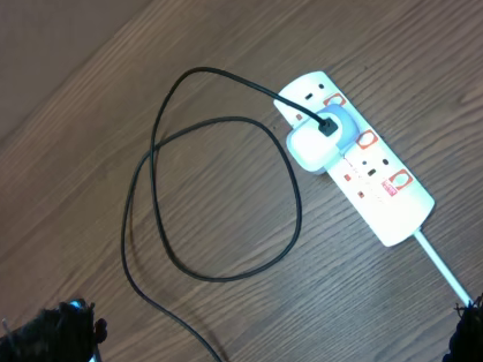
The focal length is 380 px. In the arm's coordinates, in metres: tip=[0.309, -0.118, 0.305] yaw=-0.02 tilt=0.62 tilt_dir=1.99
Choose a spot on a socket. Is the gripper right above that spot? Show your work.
Socket: pixel (379, 185)
Going straight down, the gripper lands at: (364, 257)
Offset right in the image ≈ 0.019 m
Offset up in the image ≈ 0.073 m
Image right, in the arm's axes = (cos(yaw), sin(yaw)) = (cos(-0.02), sin(-0.02)) = (1.000, -0.020)
Image up, in the arm's axes = (-sin(yaw), cos(yaw)) = (0.020, 1.000)
Move = offset right * image right + offset up * image up = 0.019 * (1.000, -0.020) + 0.073 * (0.020, 1.000) = (0.020, 0.073) m
Goal = tip + move = (0.309, -0.118) + (0.020, 0.073) = (0.329, -0.045) m
Length of the move = sqrt(0.020^2 + 0.073^2) = 0.076 m
Lined up (within 0.02 m)? 0.076 >= 0.02, so no
